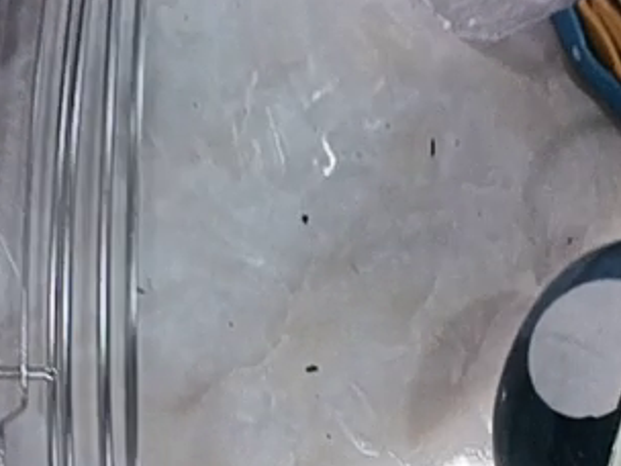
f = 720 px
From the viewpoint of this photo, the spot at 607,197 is 14.6 in away.
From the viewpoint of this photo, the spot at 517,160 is 13.8 in away.
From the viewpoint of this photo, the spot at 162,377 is 10.6 in away.
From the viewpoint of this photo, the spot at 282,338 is 11.4 in away.
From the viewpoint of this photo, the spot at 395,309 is 12.2 in away.
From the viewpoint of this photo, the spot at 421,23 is 13.5 in away.
